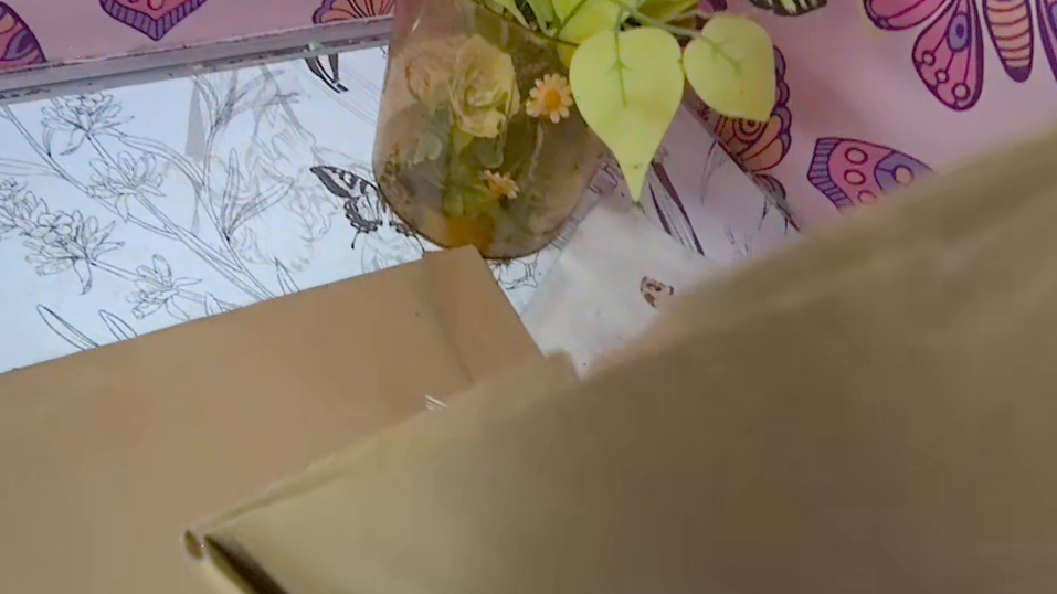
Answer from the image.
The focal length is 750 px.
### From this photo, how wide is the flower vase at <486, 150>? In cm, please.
13.7 cm

